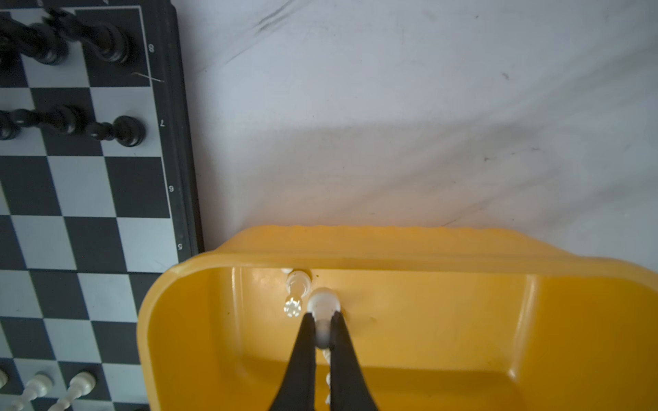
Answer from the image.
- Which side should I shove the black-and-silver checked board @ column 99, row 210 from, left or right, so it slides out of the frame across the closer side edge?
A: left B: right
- B
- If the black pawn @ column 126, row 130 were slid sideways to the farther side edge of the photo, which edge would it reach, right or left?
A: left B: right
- B
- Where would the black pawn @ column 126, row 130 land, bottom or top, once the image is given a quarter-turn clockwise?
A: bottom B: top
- B
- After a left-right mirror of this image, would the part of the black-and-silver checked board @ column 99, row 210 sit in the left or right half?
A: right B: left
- A
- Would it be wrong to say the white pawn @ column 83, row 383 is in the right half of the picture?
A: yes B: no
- A
